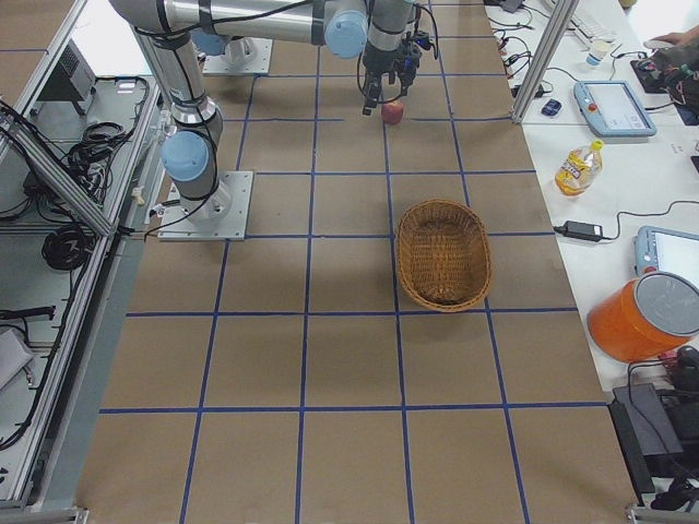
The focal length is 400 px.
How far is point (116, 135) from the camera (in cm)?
228.6
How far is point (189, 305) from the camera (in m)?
1.08
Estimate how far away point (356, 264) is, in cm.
113.4
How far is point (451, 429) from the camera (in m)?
0.92
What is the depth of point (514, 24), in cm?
183.6
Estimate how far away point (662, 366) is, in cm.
105.6
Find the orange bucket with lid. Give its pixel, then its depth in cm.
(654, 316), 91.6 cm
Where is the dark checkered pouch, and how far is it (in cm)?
(552, 107), 152.0 cm
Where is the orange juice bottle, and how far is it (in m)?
(580, 169), 1.262 m
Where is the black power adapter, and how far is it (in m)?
(589, 230), 1.254 m
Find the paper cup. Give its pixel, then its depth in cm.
(594, 57), 165.0 cm
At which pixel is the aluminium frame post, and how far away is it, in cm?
(560, 21), 110.1 cm
